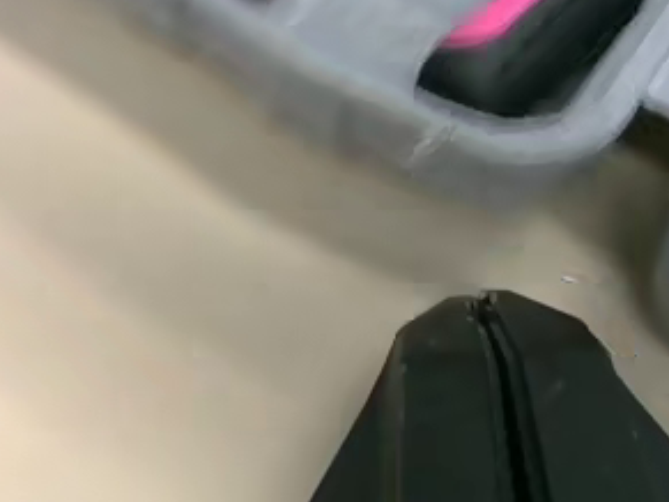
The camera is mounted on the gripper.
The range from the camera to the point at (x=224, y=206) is 11.0 centimetres.
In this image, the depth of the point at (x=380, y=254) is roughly 10.7 centimetres.
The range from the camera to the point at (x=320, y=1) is 11.2 centimetres.
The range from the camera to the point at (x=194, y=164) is 11.3 centimetres.
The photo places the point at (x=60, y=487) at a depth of 9.5 centimetres.
